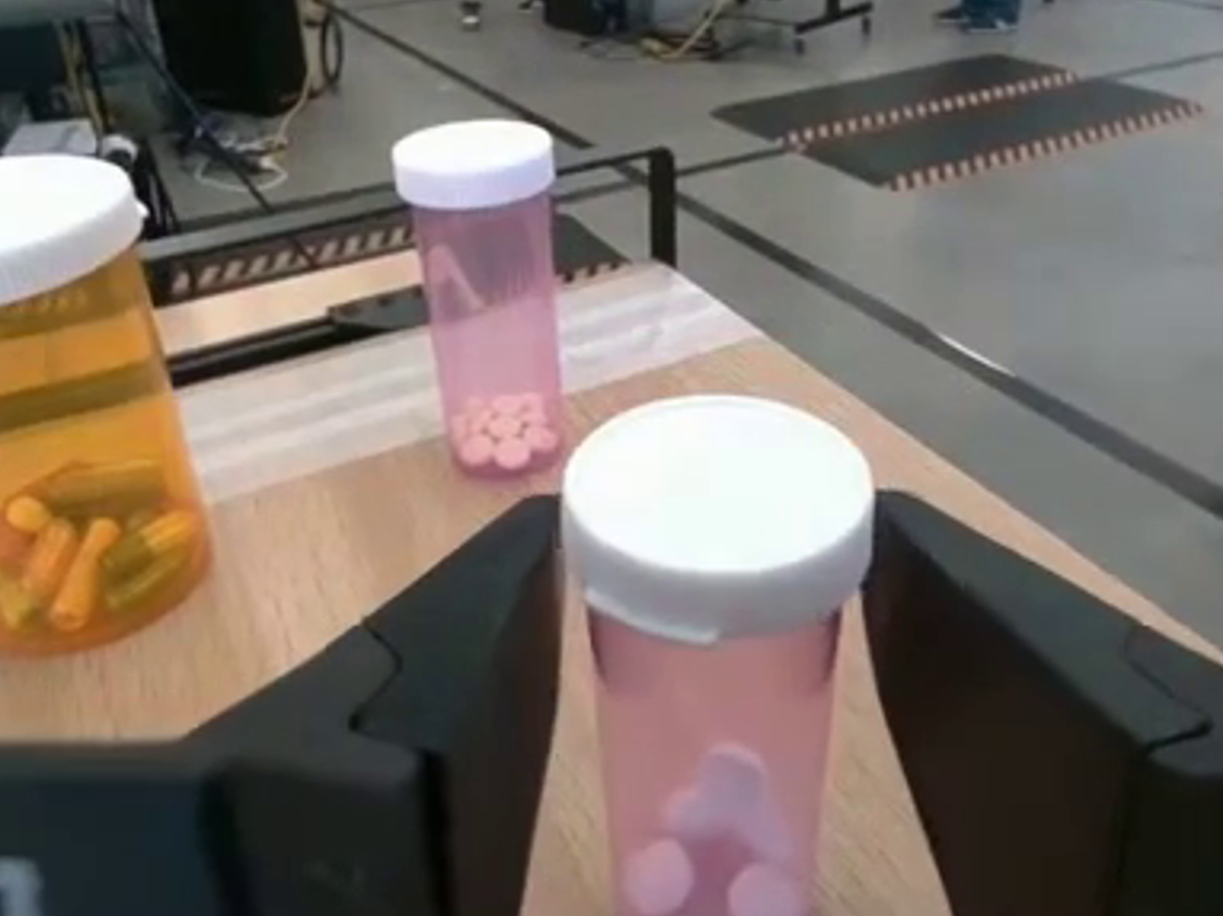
To move the view from the white cap at [716, 483] over to the pink bottle at [474, 167], should the camera pan left or right?

left

If you read the image row by row starting at the top edge, which of the white cap at [716, 483] or the pink bottle at [474, 167] comes up first?

the pink bottle

A list of the two items meant to run from right to left was accidentally written left to right. Which item heads that mistaken list, the pink bottle at [474, 167] or the white cap at [716, 483]?

the pink bottle

Were the photo printed and hung upside down on a wall, which of the pink bottle at [474, 167] or the white cap at [716, 483] would be seen nearer the ceiling?

the white cap

